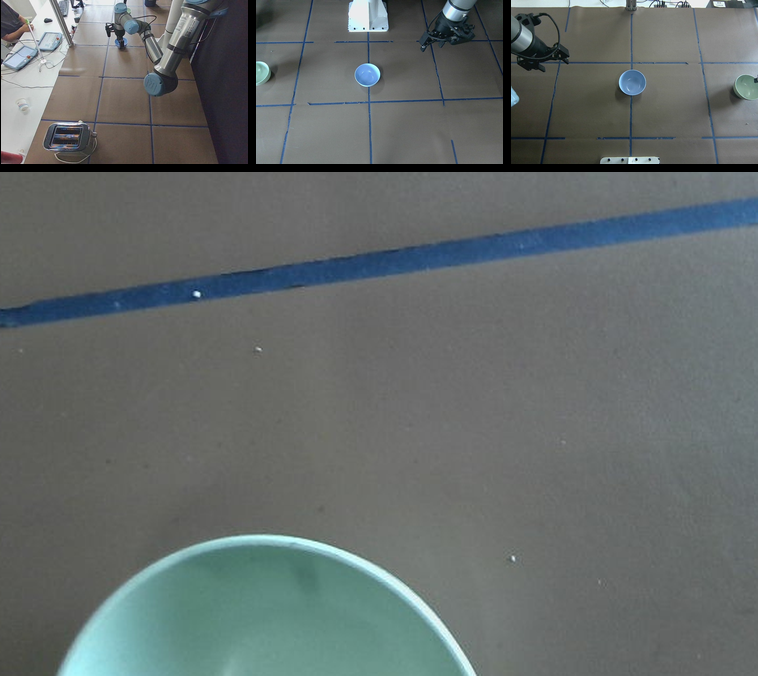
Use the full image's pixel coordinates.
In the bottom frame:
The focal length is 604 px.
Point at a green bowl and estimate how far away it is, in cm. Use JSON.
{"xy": [267, 640], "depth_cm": 21.8}
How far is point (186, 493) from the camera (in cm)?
23.8
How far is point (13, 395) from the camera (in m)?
0.252
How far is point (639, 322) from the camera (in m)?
0.219
